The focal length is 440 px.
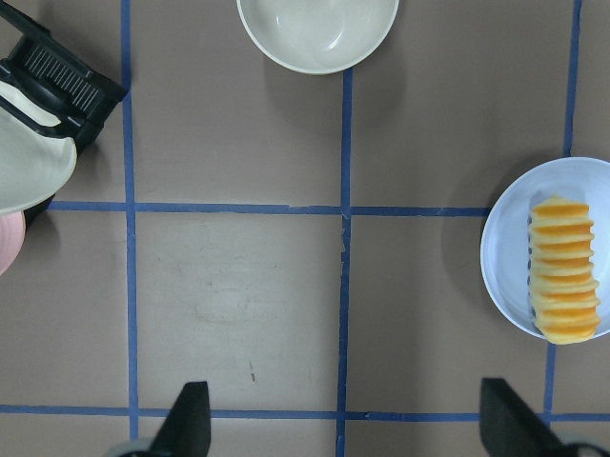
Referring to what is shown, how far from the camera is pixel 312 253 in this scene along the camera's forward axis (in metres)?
0.497

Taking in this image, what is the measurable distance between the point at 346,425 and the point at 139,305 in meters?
0.276

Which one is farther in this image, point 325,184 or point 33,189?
point 325,184

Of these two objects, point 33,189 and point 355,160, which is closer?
point 33,189

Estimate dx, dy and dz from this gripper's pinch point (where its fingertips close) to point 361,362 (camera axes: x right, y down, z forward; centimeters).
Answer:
(5.0, 9.5, 34.9)

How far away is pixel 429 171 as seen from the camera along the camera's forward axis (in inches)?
19.24

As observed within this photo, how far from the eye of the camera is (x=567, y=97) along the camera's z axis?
482mm

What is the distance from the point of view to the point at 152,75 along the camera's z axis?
0.478 m

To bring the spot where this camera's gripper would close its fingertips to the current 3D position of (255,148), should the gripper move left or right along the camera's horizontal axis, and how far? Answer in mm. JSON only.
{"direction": "left", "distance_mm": 69}

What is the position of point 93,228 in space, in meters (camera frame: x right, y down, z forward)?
(-0.239, -0.002, 0.494)

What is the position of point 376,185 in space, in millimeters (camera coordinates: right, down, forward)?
(76, -50, 490)

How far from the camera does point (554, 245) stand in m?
0.457

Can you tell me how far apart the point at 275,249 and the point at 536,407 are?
1.166ft

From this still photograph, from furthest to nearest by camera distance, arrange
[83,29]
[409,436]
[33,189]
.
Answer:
[409,436], [83,29], [33,189]

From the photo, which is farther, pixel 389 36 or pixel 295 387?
pixel 295 387

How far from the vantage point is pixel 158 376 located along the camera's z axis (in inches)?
20.08

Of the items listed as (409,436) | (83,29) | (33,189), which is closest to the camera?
(33,189)

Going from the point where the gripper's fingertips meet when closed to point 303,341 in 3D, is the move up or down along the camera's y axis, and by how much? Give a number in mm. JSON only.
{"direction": "down", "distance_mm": 70}

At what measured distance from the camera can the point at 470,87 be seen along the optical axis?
48.0cm

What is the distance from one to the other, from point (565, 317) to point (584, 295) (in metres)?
0.029

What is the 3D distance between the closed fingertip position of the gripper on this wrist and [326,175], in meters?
0.349

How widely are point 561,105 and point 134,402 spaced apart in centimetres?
58.6

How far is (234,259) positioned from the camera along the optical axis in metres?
0.497

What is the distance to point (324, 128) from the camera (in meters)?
0.484

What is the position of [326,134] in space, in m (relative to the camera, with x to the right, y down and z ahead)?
(0.021, -0.105, 0.484)

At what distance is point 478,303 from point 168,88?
1.380 feet

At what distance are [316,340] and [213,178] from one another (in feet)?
0.714
